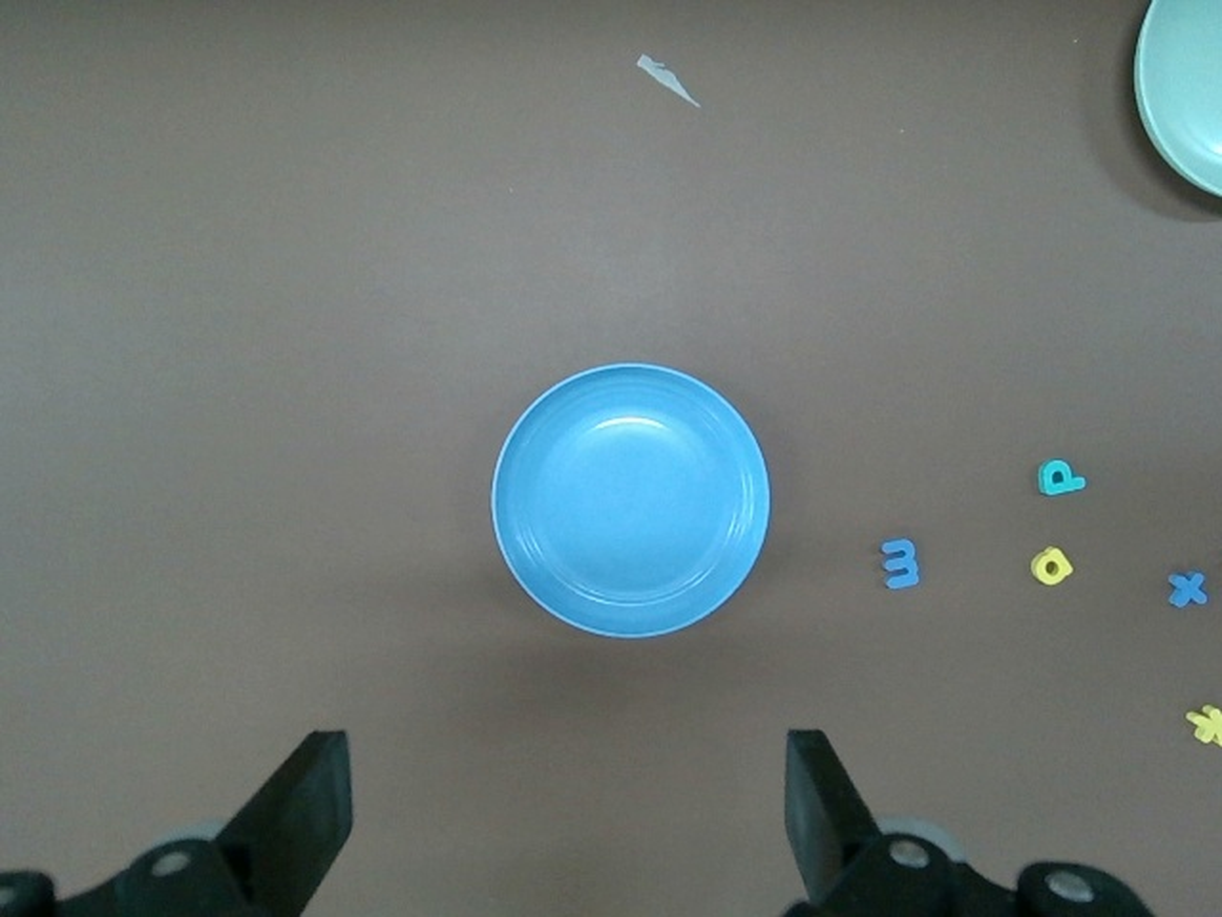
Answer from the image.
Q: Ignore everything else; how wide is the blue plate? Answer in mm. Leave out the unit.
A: 200
